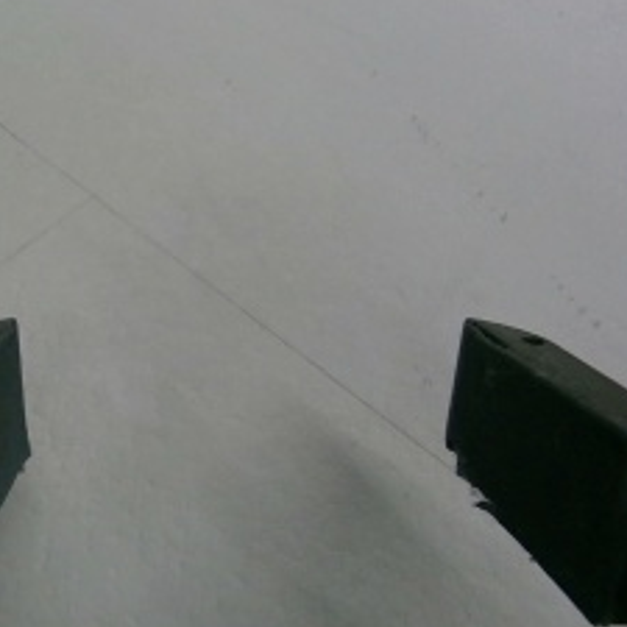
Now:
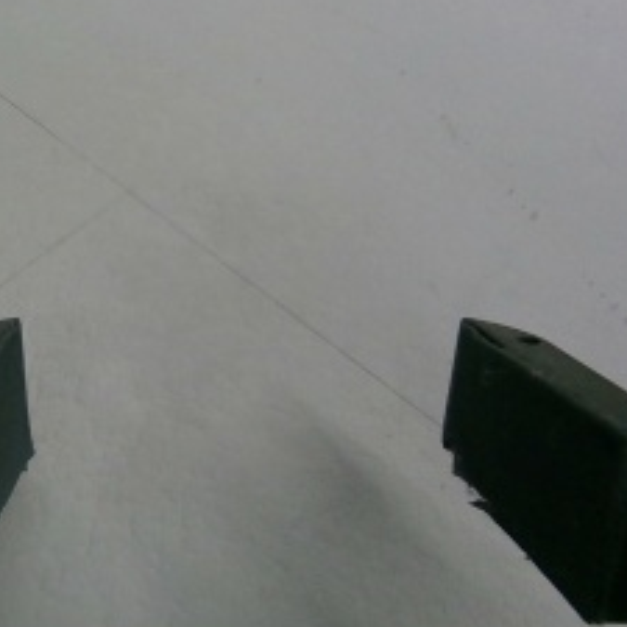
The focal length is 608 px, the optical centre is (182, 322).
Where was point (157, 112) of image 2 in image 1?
[124, 115]
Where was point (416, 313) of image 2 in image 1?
[383, 318]
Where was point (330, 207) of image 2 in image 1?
[298, 211]
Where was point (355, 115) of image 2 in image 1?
[325, 117]
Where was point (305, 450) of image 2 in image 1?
[267, 460]
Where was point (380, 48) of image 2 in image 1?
[352, 48]
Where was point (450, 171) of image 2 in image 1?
[420, 173]
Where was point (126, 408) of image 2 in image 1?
[86, 419]
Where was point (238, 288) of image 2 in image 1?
[203, 294]
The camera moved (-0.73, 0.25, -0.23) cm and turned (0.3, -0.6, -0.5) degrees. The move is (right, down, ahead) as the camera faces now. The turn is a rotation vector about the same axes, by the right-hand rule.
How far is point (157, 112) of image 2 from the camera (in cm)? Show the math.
In image 1: (124, 115)
Lens distortion: small
Without the rotation = (124, 115) rotated by (-0.3, 0.6, 0.5) degrees = (132, 118)
Shift in x = 132 - 157 = -25 px
Pixels from centre = 132 - 182 = -50 px
Depth = (focal length * move right - pixels from centre * move ahead) / shift = (608 * (-0.73) - (-50) * (-0.23)) / (-25) = (-443.84 - 11.5) / (-25) = -455.34 / (-25) = 18.2 cm
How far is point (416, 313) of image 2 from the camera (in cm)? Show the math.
In image 1: (383, 318)
Lens distortion: small
Without the rotation = (383, 318) rotated by (-0.3, 0.6, 0.5) degrees = (390, 323)
Shift in x = 390 - 416 = -26 px
Pixels from centre = 390 - 182 = 208 px
Depth = (focal length * move right - pixels from centre * move ahead) / shift = (608 * (-0.73) - 208 * (-0.23)) / (-26) = (-443.84 - (-47.84)) / (-26) = -396 / (-26) = 15.2 cm
